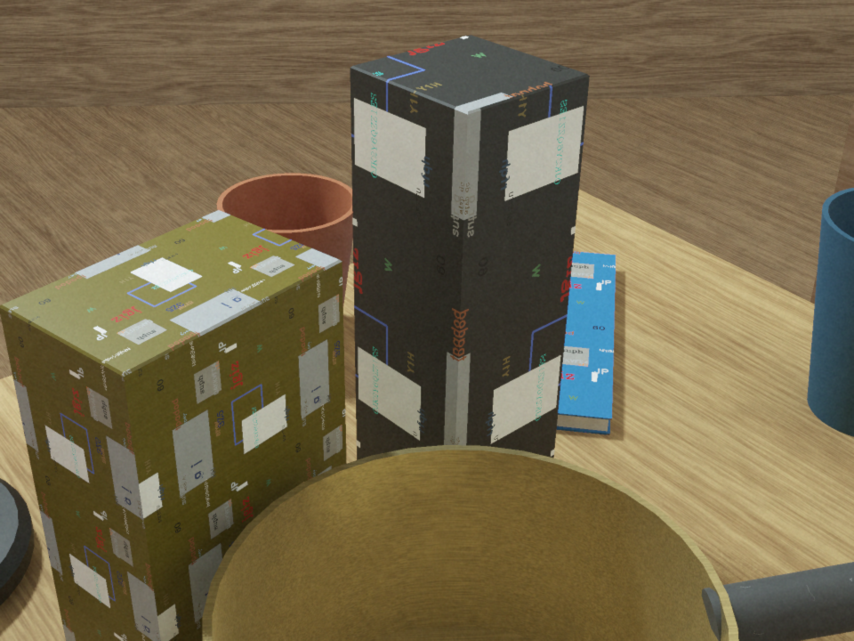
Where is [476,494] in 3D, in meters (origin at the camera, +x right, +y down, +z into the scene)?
(0.019, 0.068, 0.449)

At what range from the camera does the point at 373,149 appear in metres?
0.463

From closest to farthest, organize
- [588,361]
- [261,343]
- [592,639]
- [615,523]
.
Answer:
1. [261,343]
2. [615,523]
3. [592,639]
4. [588,361]

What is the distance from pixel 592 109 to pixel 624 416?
10.355 feet

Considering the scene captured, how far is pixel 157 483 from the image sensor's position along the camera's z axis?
1.241 ft

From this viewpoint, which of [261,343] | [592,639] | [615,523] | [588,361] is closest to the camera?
[261,343]

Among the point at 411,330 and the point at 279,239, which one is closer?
the point at 279,239

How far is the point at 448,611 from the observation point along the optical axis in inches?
18.85

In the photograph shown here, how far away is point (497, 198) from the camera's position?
0.445m

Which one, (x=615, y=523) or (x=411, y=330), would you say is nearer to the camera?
(x=615, y=523)

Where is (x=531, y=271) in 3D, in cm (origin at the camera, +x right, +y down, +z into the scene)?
(4.4, -2.1, 47.8)

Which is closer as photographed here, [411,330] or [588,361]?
[411,330]

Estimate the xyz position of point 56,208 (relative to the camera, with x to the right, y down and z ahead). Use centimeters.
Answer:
(-96.2, -29.0, 297.1)

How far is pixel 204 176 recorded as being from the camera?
3.163 meters

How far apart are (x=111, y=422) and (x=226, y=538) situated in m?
0.075

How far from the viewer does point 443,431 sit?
49.4 centimetres

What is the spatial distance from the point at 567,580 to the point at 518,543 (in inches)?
0.96

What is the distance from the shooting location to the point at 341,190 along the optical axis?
672 mm

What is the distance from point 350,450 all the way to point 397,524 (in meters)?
0.145

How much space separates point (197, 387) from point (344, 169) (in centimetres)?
288.3

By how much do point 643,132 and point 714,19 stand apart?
0.484m

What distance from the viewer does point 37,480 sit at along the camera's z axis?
0.420 m

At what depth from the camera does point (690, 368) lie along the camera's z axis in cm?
66.6
